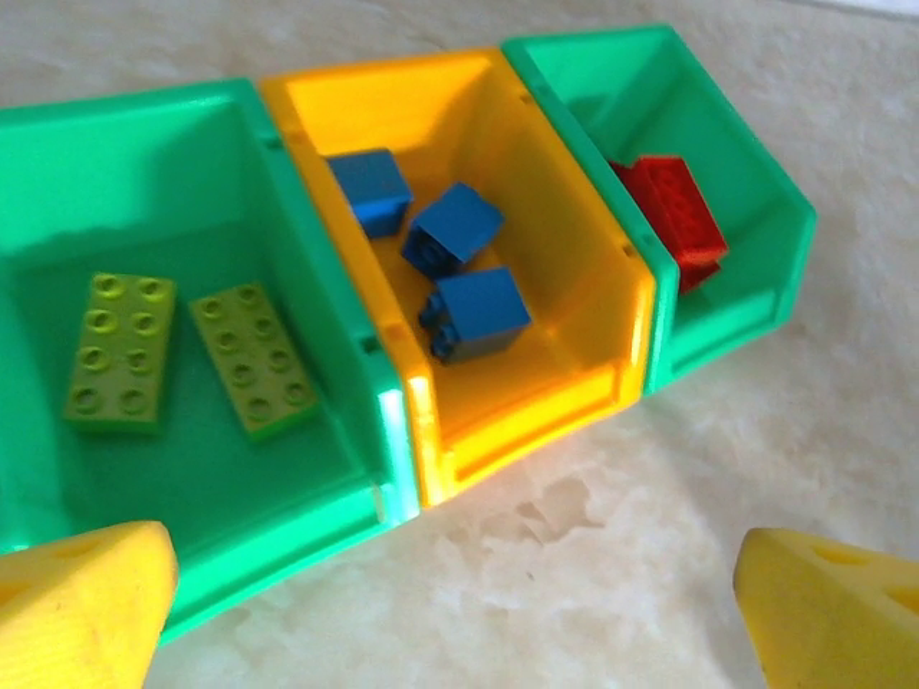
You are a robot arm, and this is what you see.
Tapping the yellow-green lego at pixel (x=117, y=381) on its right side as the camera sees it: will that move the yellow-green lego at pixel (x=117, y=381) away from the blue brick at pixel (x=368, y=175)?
Yes.
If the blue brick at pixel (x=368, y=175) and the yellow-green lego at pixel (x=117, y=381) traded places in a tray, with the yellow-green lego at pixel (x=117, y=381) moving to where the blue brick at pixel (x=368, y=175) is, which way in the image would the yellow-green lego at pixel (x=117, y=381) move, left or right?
Right.
